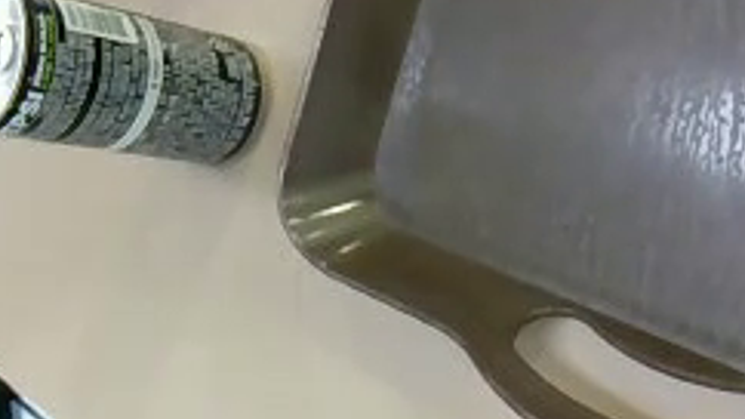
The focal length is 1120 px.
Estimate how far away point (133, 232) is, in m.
0.48
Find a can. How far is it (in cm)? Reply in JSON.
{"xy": [44, 66], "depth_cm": 35.2}
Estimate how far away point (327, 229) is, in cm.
37.6
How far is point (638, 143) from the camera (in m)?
0.32
